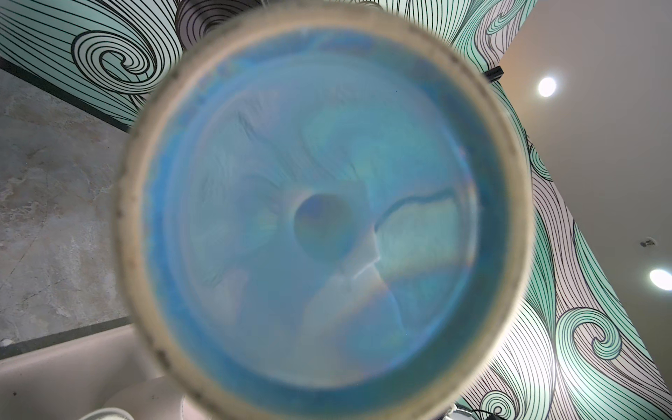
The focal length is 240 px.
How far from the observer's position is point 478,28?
0.597 m

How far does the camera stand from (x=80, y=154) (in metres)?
0.347

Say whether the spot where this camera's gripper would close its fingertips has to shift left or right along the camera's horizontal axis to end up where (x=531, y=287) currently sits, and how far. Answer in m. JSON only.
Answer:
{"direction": "right", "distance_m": 0.573}

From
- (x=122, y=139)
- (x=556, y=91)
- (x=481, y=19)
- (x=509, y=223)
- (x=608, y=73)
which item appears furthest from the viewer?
(x=556, y=91)

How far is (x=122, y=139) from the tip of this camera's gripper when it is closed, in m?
0.536

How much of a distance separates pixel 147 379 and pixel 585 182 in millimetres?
1138

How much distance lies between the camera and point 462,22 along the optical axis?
0.560 meters

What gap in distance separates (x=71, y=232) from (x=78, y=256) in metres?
0.030

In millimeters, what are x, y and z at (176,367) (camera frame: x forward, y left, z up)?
(45, 30, -27)

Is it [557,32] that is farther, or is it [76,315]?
[557,32]

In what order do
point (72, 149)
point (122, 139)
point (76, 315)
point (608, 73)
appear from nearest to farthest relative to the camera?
point (76, 315)
point (72, 149)
point (122, 139)
point (608, 73)

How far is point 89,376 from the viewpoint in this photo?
0.871 ft

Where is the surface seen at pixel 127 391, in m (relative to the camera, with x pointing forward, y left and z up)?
(0.286, 0.248, -0.198)

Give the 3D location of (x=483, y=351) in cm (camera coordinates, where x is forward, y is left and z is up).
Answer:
(5.5, -3.5, -2.9)

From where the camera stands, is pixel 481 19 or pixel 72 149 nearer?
pixel 72 149

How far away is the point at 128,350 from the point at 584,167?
1147mm

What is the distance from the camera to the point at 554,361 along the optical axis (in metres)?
0.641

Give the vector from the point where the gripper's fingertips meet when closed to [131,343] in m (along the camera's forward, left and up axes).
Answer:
(0.225, 0.270, -0.110)

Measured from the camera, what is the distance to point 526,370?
646 millimetres

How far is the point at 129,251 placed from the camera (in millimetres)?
50

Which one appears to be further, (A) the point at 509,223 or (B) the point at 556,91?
(B) the point at 556,91

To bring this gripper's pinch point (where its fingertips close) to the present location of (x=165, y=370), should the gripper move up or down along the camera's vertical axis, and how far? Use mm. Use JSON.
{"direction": "up", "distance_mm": 23}

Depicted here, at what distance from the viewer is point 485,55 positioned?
694 mm

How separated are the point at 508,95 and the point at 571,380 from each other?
2.671 feet

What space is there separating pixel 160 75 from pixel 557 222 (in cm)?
103.4

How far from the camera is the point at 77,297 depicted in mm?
284

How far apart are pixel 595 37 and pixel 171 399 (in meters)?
1.119
